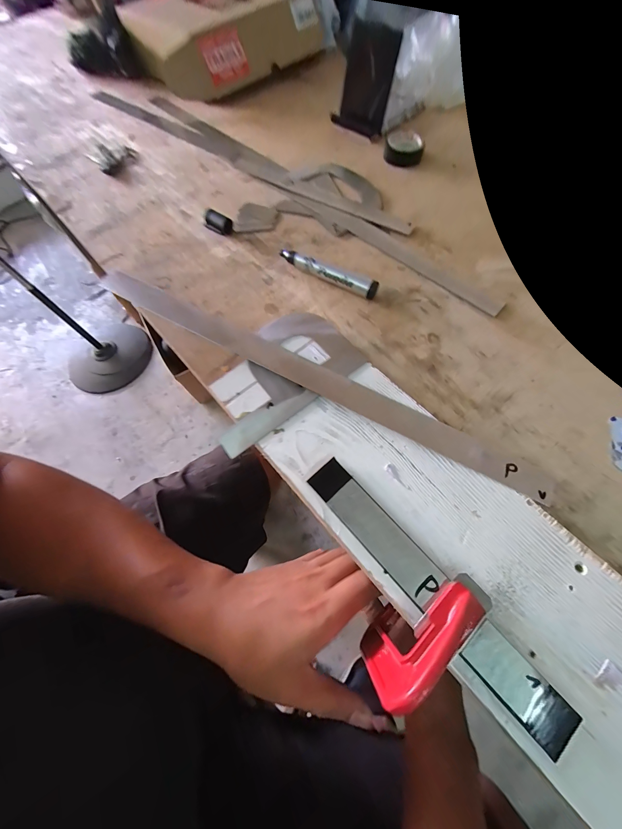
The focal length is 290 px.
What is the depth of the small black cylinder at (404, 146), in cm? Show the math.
Edges: (383, 148), (424, 148)
Actual size: about 5.4 cm
Size in pixels = 424 - 383 = 41 px
Depth = focal length * actual size / size in pixels = 290 * 5.4 / 41 = 38.2 cm
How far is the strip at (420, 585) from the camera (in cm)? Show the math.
Edges: (328, 460), (572, 737)
Actual size: about 24.0 cm
Size in pixels = sqrt((572 - 328)^2 + (737 - 460)^2) = 369 px
Depth = focal length * actual size / size in pixels = 290 * 24.0 / 369 = 18.9 cm
